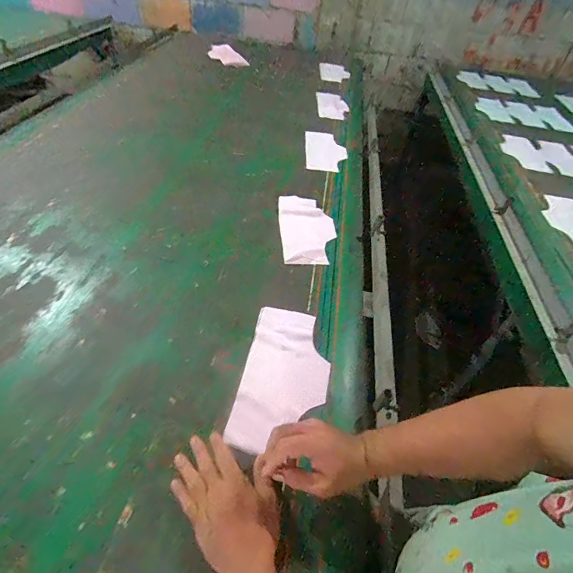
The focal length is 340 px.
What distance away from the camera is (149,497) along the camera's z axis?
1.614 feet

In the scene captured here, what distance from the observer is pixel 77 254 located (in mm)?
810

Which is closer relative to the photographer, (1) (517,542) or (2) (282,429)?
(1) (517,542)

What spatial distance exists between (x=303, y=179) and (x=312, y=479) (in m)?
0.951

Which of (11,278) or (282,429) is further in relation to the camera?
(11,278)

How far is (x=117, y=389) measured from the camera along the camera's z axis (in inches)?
23.46

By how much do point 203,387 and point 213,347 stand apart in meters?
0.084

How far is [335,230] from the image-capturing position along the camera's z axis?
3.164 ft

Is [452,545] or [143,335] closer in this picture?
[452,545]

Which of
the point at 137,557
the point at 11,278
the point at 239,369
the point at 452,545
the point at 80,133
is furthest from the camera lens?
the point at 80,133

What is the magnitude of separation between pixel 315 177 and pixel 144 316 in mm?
748

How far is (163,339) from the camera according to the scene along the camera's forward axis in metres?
0.667

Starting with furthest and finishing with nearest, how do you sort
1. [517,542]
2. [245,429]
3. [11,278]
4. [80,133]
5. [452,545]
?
[80,133]
[11,278]
[245,429]
[452,545]
[517,542]

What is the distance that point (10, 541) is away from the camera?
45.1 centimetres

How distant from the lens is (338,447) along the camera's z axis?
433 mm

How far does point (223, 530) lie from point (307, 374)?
0.926 ft

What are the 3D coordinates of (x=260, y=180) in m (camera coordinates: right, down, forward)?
(-0.083, -0.336, 1.088)

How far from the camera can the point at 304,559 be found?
0.452 metres

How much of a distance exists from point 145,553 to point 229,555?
0.125m

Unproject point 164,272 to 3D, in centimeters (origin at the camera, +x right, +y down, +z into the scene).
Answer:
(-28.2, -3.1, 79.3)

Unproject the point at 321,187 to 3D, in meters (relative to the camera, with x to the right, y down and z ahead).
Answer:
(0.118, -0.338, 1.170)

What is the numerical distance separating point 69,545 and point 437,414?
0.520 metres

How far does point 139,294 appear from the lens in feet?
2.446
